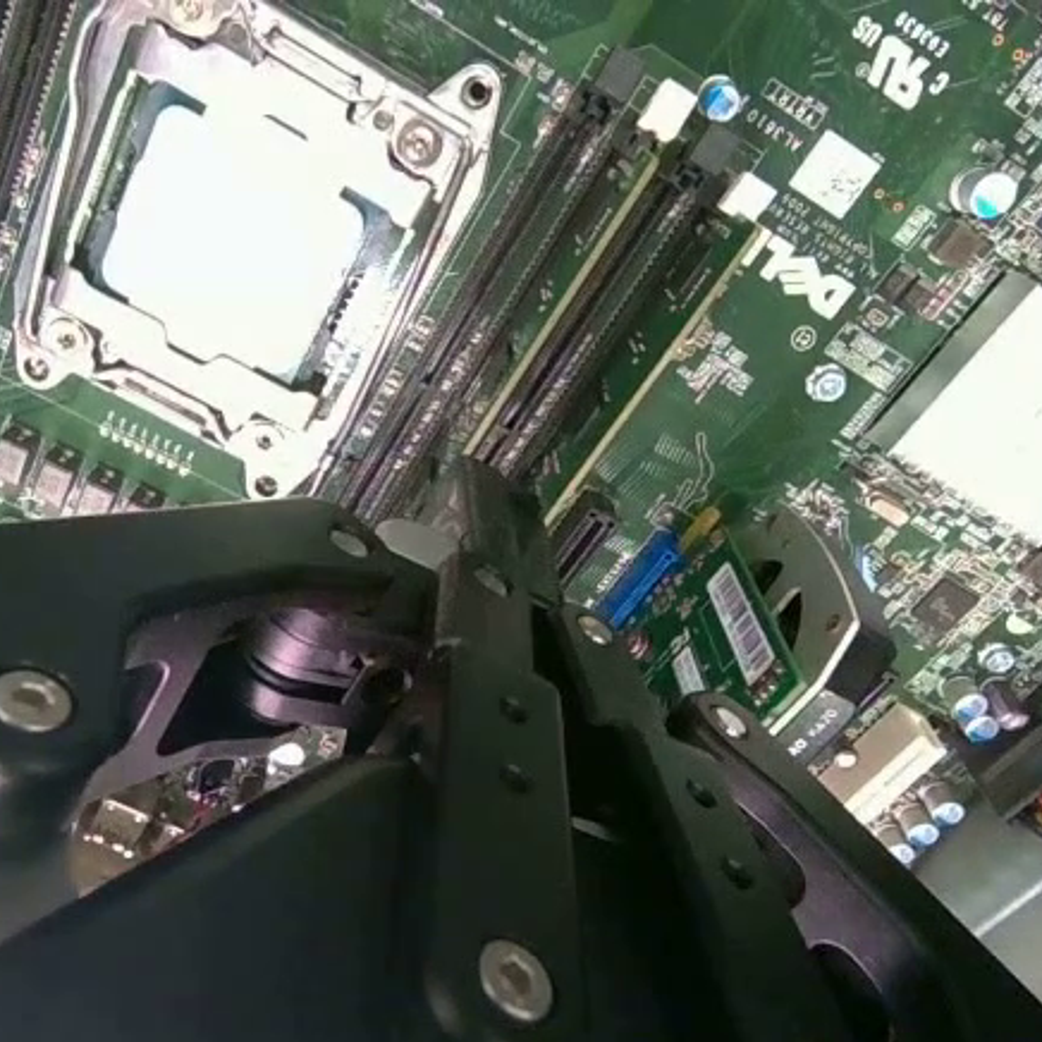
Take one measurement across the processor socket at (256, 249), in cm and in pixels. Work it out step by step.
Real size ≈ 7.7 cm
Edges: (46, 190), (421, 296)
Size in pixels = √((421 - 46)² + (296 - 190)²) = 390 px
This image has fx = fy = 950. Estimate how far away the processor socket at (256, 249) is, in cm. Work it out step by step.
Distance = focal length · real size / size in pixels = 950 · 7.7 / 390 = 18.8 cm
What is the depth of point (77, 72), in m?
0.174
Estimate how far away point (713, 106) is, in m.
0.167
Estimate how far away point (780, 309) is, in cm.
19.2
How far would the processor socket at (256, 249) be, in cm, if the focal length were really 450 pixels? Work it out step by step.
Distance = focal length · real size / size in pixels = 450 · 7.7 / 390 = 8.9 cm
